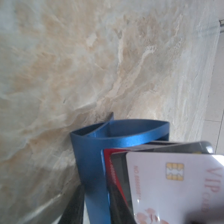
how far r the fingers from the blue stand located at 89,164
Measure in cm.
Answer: 2.8 cm in a straight line.
